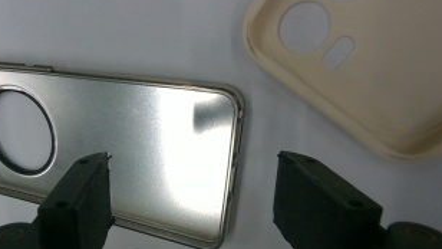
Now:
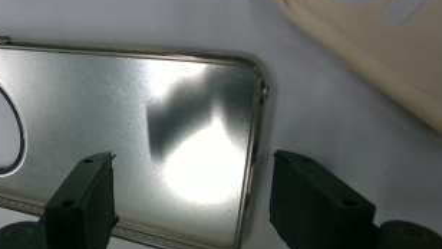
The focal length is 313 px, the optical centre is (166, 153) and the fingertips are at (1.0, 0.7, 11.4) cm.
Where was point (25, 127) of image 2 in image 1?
[56, 136]
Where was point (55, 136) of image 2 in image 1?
[80, 144]
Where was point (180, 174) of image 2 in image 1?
[178, 176]
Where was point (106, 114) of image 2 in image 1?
[123, 127]
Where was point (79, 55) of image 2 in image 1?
[104, 82]
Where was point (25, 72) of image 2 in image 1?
[60, 93]
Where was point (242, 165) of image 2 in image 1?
[225, 168]
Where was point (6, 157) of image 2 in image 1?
[38, 161]
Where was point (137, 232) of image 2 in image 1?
[141, 225]
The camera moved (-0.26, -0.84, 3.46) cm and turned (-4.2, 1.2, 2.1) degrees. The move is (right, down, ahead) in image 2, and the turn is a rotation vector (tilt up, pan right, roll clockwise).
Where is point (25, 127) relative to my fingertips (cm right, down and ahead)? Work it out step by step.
Match in image 1: (56, 136)
Lens distortion: small
Corrected for the turn = (56, 136) rotated by (4.2, -1.2, -2.1) degrees = (47, 117)
Parallax in x = 47 − 25 = 22 px
Pixels from centre = 47 − 166 = -119 px
Depth = (focal length × move right − pixels from centre × move ahead) ÷ parallax = (313 × (-0.26) − (-119) × 3.46) ÷ 22 = (-81.38 − (-411.74)) ÷ 22 = 330.36 ÷ 22 = 15.0 cm
Right of the camera ≈ -6.9 cm
Down from the camera ≈ -1.2 cm
From the fingertips = (right, down, depth) − fingertips = (-6.9, -1.2, 15.0) − (1.0, 0.7, 11.4) = (-7.9, -1.9, 3.6) cm
Is that point where the fingertips would close? no
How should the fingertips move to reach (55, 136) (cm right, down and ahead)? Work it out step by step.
Match in image 1: (80, 144)
Lens distortion: small
Corrected for the turn = (80, 144) rotated by (4.2, -1.2, -2.1) degrees = (72, 124)
Parallax in x = 72 − 55 = 17 px
Pixels from centre = 72 − 166 = -94 px
Depth = (focal length × move right − pixels from centre × move ahead) ÷ parallax = (313 × (-0.26) − (-94) × 3.46) ÷ 17 = (-81.38 − (-325.24)) ÷ 17 = 243.86 ÷ 17 = 14.3 cm
Right of the camera = (x − centre x) × depth ÷ focal length = (55 − 166) × 14.3 ÷ 313 = -5.1 cm
Down from the camera = (y − centre y) × depth ÷ focal length = (136 − 153) × 14.3 ÷ 313 = -0.8 cm
From the fingertips = (right, down, depth) − fingertips = (-5.1, -0.8, 14.3) − (1.0, 0.7, 11.4) = (-6.1, -1.5, 2.9) cm
Is that point where the fingertips would close? no
